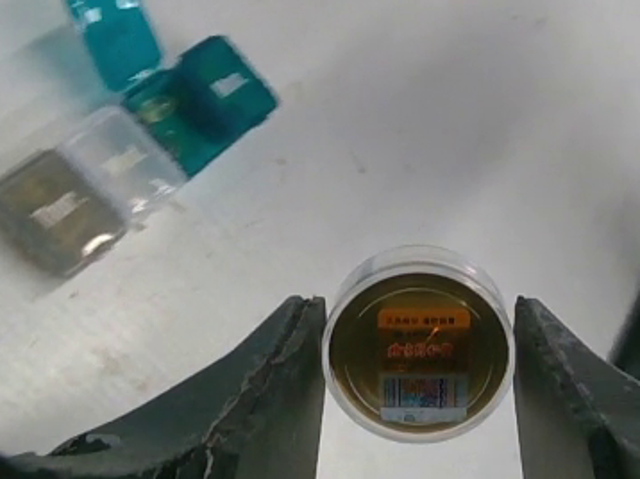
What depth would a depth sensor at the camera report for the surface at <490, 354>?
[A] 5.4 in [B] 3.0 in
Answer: A
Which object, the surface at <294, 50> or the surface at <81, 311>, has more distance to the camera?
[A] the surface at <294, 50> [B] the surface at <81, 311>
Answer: A
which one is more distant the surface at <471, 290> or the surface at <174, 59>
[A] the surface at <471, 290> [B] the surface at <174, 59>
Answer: B
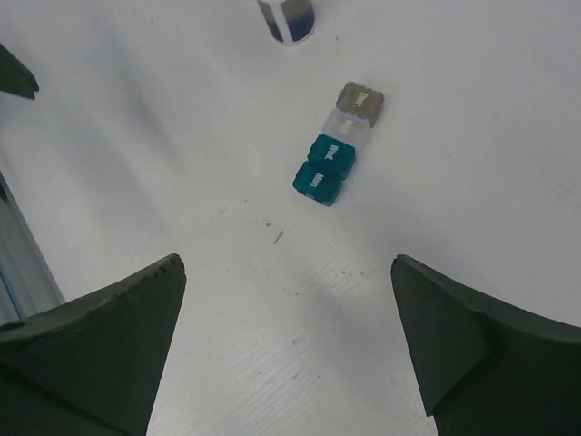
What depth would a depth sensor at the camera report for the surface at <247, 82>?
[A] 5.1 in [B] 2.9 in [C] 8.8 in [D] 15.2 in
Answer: D
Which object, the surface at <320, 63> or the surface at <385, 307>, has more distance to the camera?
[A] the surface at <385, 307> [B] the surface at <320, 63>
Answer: B
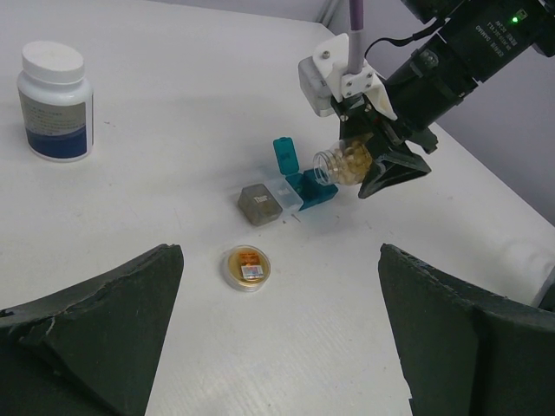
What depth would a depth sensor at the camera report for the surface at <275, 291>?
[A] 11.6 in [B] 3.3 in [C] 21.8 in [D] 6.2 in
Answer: A
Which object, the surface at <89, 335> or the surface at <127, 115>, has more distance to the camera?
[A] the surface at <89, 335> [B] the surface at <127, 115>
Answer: B
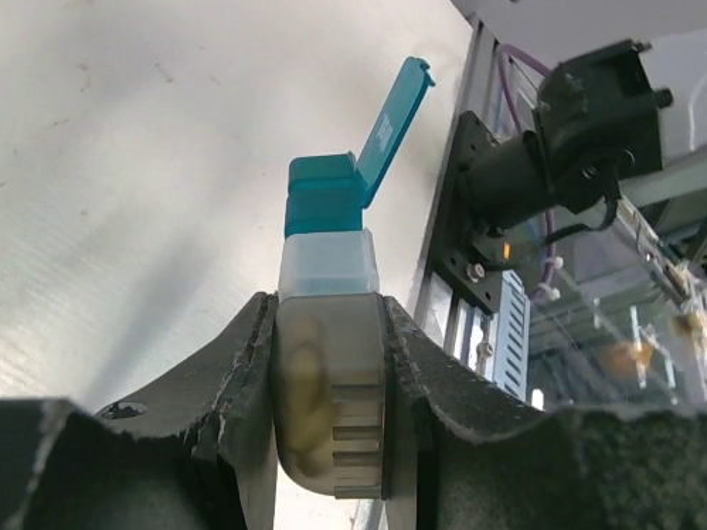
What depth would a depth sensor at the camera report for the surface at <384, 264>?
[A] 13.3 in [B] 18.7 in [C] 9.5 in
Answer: A
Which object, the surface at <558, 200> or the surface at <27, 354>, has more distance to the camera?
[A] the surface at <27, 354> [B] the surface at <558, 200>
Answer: B
